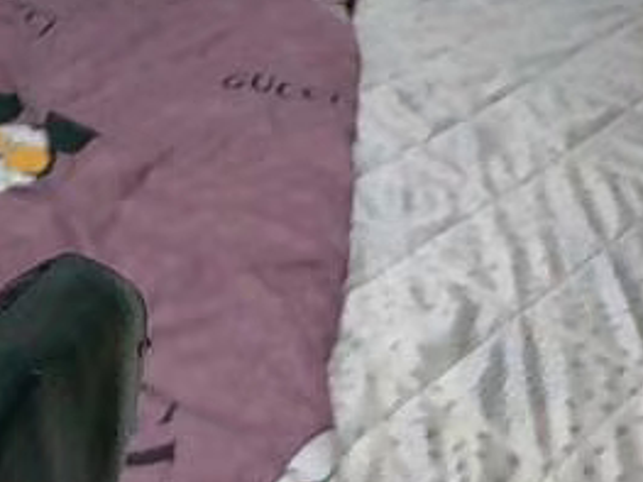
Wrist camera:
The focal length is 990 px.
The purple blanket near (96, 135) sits 79 cm from the camera.
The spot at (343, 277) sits 67 cm from the camera.
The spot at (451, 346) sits 63 cm from the camera.
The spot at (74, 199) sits 73 cm from the camera.
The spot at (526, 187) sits 76 cm from the camera.
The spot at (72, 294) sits 9 cm from the camera.
